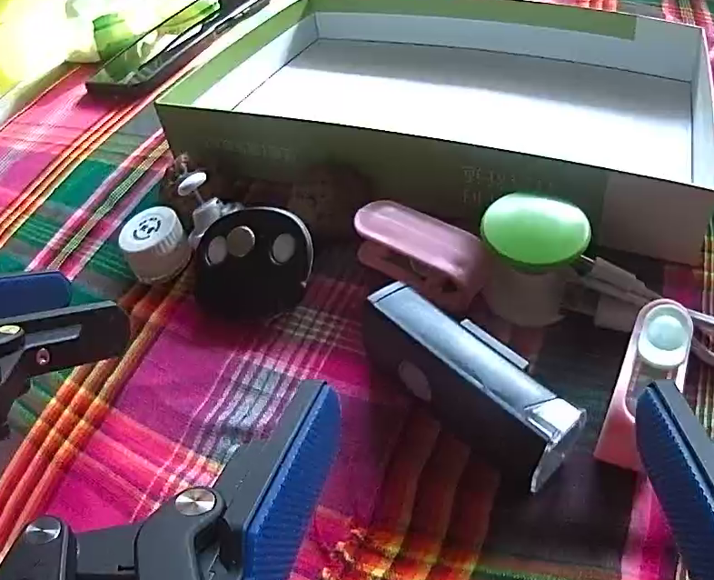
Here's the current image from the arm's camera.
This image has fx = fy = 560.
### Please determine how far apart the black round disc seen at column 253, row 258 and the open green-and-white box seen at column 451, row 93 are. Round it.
I get 6 inches.

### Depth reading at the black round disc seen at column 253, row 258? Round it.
I'd estimate 8 inches.

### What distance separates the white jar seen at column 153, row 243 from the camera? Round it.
Roughly 8 inches.

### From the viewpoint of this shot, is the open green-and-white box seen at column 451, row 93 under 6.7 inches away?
Nope.

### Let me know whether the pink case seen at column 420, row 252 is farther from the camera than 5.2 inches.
Yep.

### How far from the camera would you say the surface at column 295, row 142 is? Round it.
Maybe 9 inches.

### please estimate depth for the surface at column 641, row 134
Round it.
9 inches, roughly.

